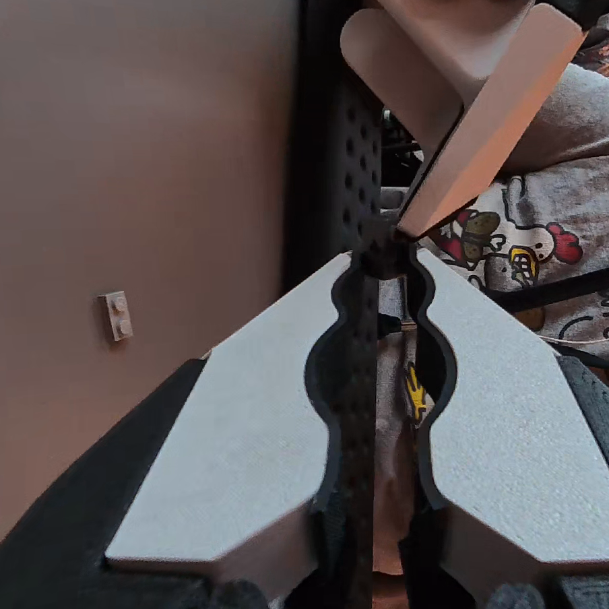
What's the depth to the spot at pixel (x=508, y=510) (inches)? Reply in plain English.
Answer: The spot at pixel (x=508, y=510) sits about 2.6 inches away.
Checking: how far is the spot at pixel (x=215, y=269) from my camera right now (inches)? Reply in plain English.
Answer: That's 9.8 inches.
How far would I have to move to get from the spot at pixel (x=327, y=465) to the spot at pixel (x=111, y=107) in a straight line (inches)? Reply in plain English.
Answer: Just about 6.7 inches.
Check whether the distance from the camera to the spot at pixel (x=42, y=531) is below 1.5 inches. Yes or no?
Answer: no
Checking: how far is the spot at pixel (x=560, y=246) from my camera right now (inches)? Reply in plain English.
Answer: Around 16.1 inches.
